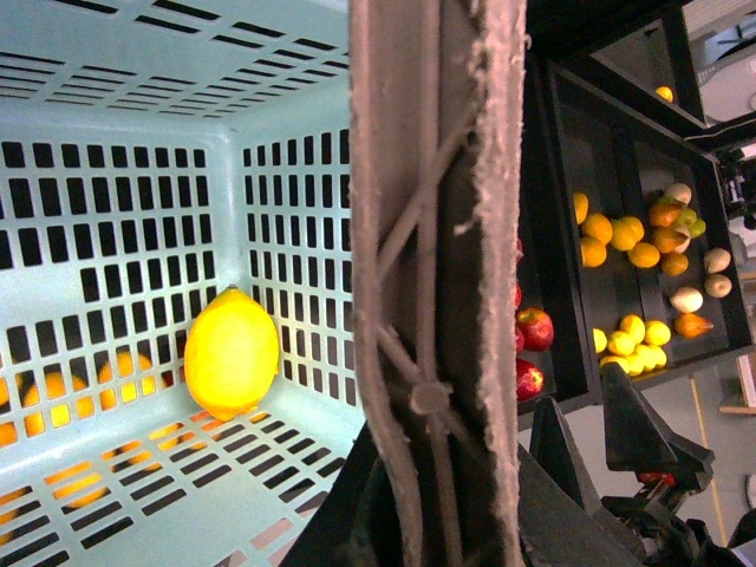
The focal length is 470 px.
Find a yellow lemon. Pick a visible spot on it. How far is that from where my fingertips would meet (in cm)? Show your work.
Where the fingertips would meet: at (418, 389), depth: about 10.2 cm
Yellow lemon: at (233, 352), depth: about 32.1 cm
Ahead = object depth - fingertip depth = 32.1 - 10.2 = 21.9 cm
Right of the fingertips: about -10.7 cm
Down from the fingertips: about 2.1 cm
Distance = sqrt(ahead^2 + right^2 + down^2) = sqrt(21.9^2 + (-10.7)^2 + 2.1^2) = 24.5 cm
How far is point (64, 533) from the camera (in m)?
0.24
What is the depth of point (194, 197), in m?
0.34
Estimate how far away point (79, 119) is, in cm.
27.6
